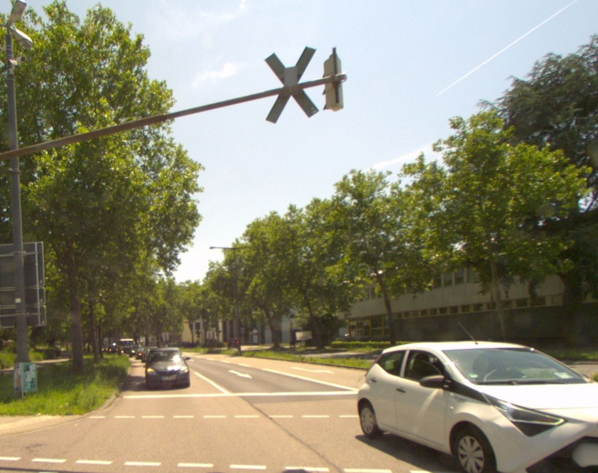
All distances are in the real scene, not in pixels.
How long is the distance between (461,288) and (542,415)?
43.0 meters

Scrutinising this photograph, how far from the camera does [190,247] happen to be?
80.6 feet

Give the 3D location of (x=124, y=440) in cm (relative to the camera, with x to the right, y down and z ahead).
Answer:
(-300, 351, 707)

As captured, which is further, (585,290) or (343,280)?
(343,280)

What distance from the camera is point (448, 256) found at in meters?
30.0

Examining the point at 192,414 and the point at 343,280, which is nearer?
the point at 192,414

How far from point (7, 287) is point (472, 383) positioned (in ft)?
40.5

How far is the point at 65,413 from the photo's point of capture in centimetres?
960

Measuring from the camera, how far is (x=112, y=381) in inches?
699

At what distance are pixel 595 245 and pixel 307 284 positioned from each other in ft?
75.7

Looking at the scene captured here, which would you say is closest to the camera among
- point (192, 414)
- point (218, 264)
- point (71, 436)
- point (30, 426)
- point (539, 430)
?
point (539, 430)

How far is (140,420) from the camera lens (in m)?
9.12

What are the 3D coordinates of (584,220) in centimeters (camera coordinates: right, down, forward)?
(1514, -30, 3185)

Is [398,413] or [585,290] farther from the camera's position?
[585,290]

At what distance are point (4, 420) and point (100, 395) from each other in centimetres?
355

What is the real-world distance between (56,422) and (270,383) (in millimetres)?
9844

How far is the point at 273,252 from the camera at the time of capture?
51.0 m

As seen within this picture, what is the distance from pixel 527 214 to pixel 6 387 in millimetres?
26482

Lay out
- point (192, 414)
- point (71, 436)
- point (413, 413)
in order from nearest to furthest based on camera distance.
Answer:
point (413, 413), point (71, 436), point (192, 414)

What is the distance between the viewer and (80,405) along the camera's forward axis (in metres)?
10.1

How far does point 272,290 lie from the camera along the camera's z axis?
4615 centimetres

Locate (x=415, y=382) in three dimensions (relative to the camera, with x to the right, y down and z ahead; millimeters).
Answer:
(1448, 1867, 6191)

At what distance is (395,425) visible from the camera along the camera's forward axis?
20.3ft
